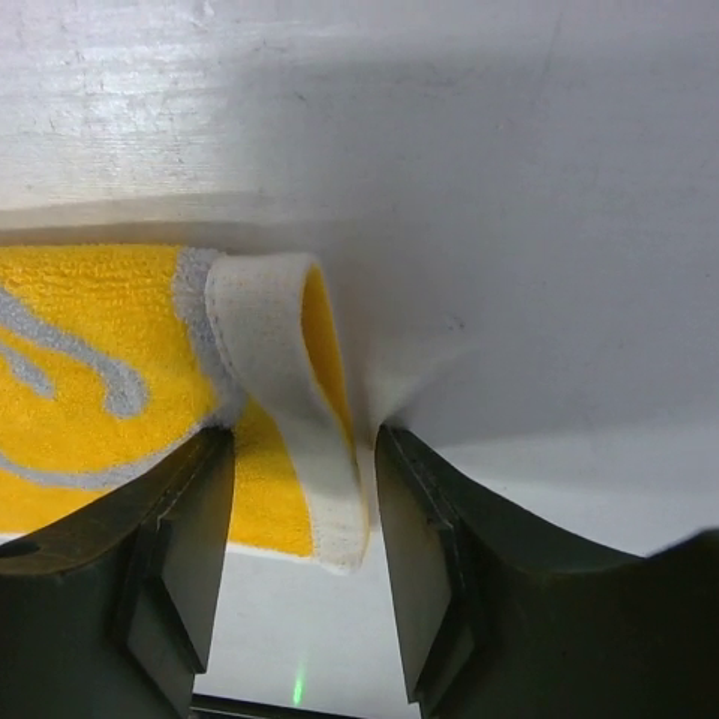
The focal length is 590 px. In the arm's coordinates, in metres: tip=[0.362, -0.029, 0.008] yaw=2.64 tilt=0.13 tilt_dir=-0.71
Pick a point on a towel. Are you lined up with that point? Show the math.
Towel: at (11, 382)
Going straight down, the gripper lands at: (293, 431)
Gap right in the image ~ -0.067 m
Gap up in the image ~ 0.016 m
Image right, in the arm's axes = (cos(yaw), sin(yaw)) = (cos(2.64), sin(2.64)) = (-0.877, 0.481)
Image up, in the arm's axes = (-sin(yaw), cos(yaw)) = (-0.481, -0.877)
Move = gap right * image right + gap up * image up = -0.067 * (-0.877, 0.481) + 0.016 * (-0.481, -0.877) = (0.051, -0.046) m
New position = tip + move = (0.362, -0.029) + (0.051, -0.046) = (0.413, -0.075) m
Distance to move = sqrt(0.051**2 + (-0.046)**2) = 0.069 m
Lined up (within 0.02 m)? 0.069 >= 0.02, so no
